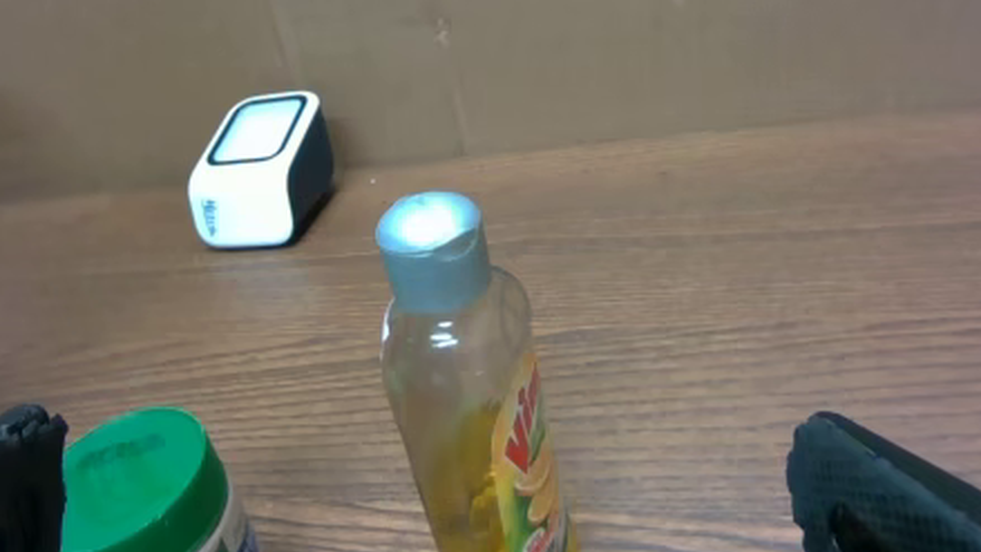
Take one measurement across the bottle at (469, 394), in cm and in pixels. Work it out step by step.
True size ≈ 4.6 cm
Edge pixels: (392, 410), (539, 380)
Size in the image = sqrt((539 - 392)^2 + (410 - 380)^2) = 150 px
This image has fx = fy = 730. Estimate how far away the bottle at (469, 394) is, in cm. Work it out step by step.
Distance = focal length * true size / size in the image = 730 * 4.6 / 150 = 22.4 cm
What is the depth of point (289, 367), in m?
0.430
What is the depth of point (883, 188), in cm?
47.2
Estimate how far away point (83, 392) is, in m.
0.450
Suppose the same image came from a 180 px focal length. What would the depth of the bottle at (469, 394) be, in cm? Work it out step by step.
Distance = focal length * true size / size in the image = 180 * 4.6 / 150 = 5.5 cm
